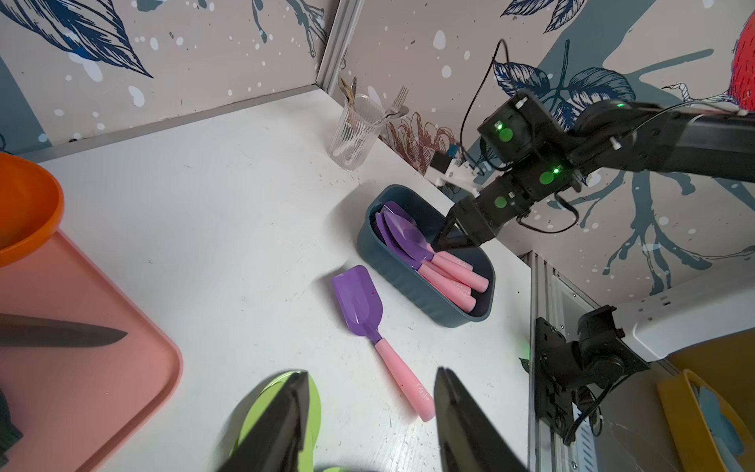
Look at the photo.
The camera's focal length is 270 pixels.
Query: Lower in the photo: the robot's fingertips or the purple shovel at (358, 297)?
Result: The robot's fingertips.
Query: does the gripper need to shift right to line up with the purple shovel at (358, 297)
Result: No.
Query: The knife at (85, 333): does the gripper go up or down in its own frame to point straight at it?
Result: Down.
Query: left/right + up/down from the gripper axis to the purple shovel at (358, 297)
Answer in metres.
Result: Left by 0.020 metres, down by 0.156 metres.
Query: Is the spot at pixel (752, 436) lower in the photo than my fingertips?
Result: Yes.
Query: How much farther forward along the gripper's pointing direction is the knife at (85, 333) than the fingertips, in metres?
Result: Roughly 0.111 metres.
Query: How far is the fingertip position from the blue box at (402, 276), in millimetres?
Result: Roughly 310 millimetres.
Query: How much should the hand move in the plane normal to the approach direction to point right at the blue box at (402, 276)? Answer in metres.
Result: Right by 0.045 metres, down by 0.151 metres.
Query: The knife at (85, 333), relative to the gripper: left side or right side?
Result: Left.
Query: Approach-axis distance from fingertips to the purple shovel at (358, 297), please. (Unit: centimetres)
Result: Roughly 22.7 centimetres.
